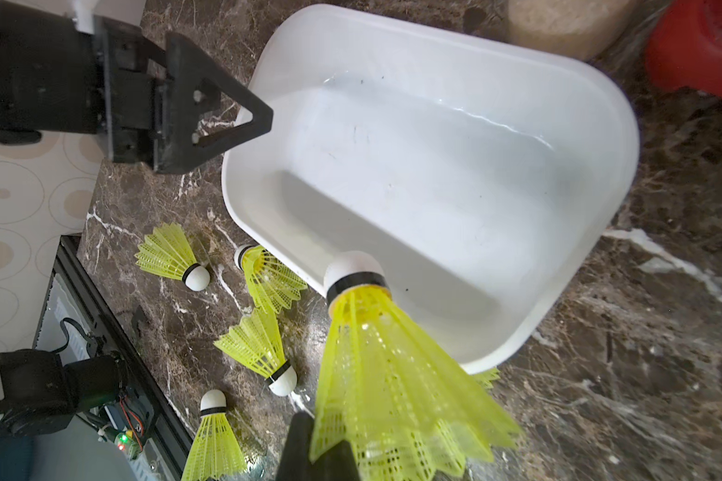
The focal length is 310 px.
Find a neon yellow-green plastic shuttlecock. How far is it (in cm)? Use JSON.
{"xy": [273, 283], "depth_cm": 29.5}
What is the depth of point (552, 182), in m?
0.197
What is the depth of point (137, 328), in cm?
45.2
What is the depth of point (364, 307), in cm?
10.9
